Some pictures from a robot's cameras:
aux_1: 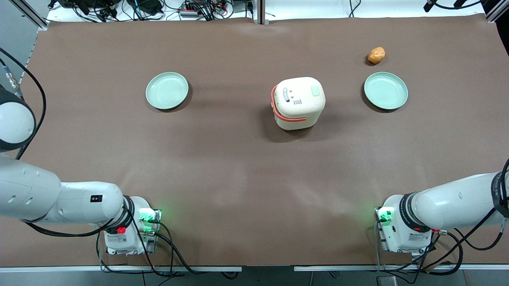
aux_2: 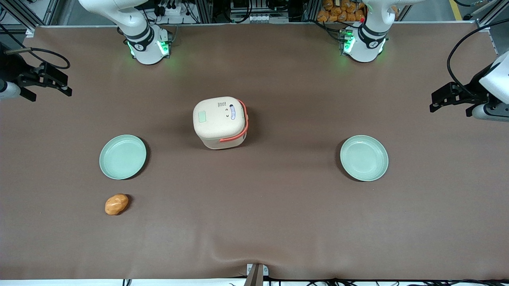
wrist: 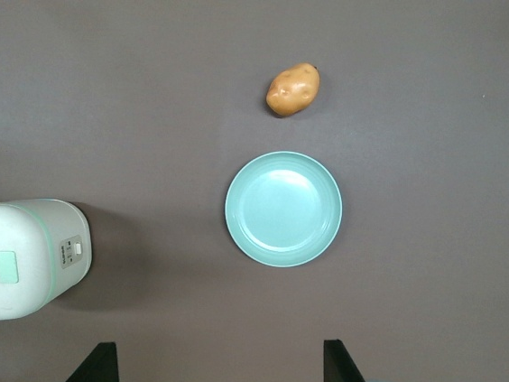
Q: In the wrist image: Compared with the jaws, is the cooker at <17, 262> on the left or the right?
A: left
